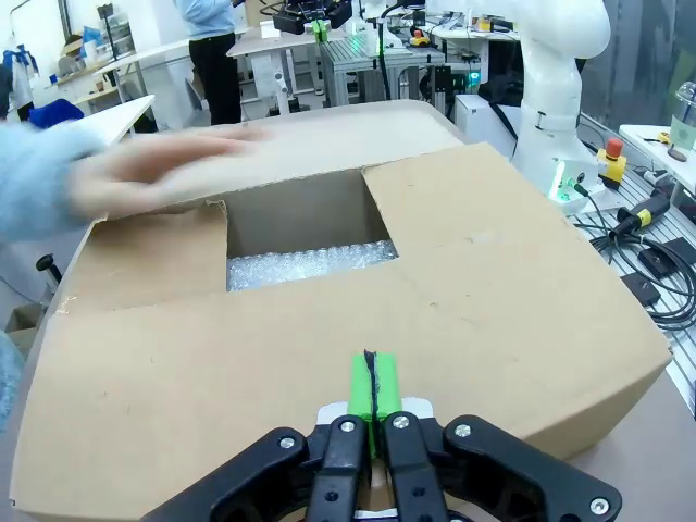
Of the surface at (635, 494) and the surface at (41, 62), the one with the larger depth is the surface at (41, 62).
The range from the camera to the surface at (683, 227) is 60.1 cm.
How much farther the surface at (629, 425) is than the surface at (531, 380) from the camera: 6.6 cm.
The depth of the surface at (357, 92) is 256.9 cm.
